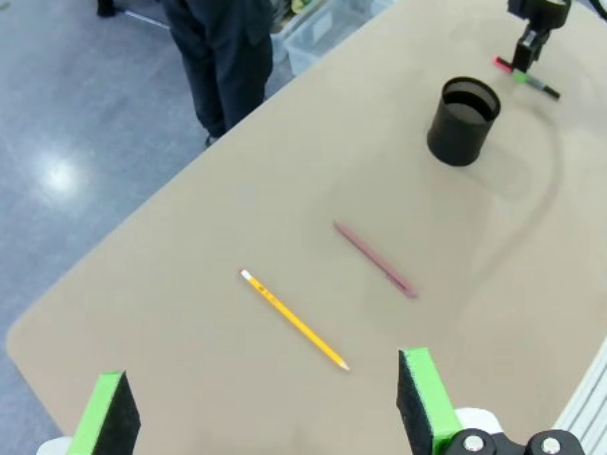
Q1. Please compute the straight-line distance between the spot at <141, 444> and the yellow-orange pencil seen at <294, 320>.
[a] 24.0 centimeters
[b] 12.0 centimeters
A1. a

Q2. Let me know the depth of the spot at <481, 207>.
[a] 17.7 centimeters
[b] 33.9 centimeters
[c] 65.2 centimeters
A2. c

Q3. Give an estimate of the distance between the spot at <32, 320> and the red-brown pen seen at <375, 259>.
[a] 31.4 centimeters
[b] 46.6 centimeters
A3. b

Q4. In this image, which is closer: the spot at <141, 444> or the red-brown pen seen at <375, 259>?
[a] the red-brown pen seen at <375, 259>
[b] the spot at <141, 444>
A4. b

Q5. what is distance of the yellow-orange pencil seen at <294, 320> to the camera
[a] 58.0 centimeters
[b] 123.4 centimeters
A5. a

